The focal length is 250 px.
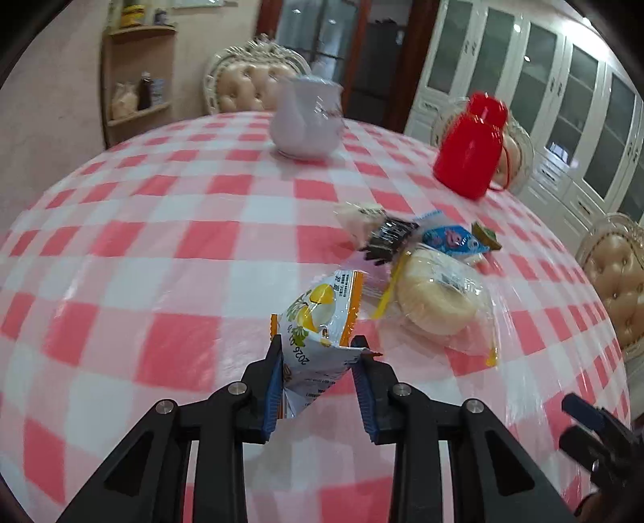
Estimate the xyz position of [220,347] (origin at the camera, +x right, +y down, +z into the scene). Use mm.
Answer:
(-62, 44, 144)

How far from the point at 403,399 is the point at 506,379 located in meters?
0.166

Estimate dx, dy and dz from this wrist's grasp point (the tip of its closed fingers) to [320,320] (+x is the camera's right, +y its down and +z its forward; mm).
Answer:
(1, -17, -28)

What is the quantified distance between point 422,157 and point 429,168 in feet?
0.275

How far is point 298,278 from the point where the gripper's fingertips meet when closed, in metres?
0.075

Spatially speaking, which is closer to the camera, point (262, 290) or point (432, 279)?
point (432, 279)

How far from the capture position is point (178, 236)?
0.207 meters

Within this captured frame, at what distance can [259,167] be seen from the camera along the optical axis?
332 mm

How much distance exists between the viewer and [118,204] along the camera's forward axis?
0.228 metres

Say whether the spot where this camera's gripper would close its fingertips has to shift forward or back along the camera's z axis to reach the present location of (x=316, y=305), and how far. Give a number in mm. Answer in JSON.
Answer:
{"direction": "back", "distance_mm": 26}

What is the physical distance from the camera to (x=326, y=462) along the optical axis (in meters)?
0.107

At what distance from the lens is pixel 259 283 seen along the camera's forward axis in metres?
0.186

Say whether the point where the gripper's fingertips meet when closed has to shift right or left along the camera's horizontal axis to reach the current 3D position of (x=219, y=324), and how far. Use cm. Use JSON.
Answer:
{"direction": "left", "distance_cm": 6.6}

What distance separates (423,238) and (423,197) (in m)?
0.194

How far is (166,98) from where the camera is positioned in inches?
26.84

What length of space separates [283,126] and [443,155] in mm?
334

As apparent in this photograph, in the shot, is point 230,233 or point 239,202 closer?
point 230,233

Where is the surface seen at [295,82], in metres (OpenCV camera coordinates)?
(-0.034, -0.288, 0.283)

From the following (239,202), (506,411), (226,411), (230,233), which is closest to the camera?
(226,411)

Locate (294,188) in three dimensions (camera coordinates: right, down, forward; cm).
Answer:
(-3.1, -11.3, 30.0)

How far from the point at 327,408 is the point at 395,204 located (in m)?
0.280

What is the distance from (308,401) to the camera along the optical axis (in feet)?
0.341

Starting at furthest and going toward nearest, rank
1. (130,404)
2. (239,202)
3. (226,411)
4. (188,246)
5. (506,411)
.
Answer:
(239,202), (188,246), (506,411), (130,404), (226,411)

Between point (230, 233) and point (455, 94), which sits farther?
point (455, 94)

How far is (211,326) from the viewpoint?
153 millimetres

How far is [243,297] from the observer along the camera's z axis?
0.573 ft

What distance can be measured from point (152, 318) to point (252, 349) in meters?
0.078
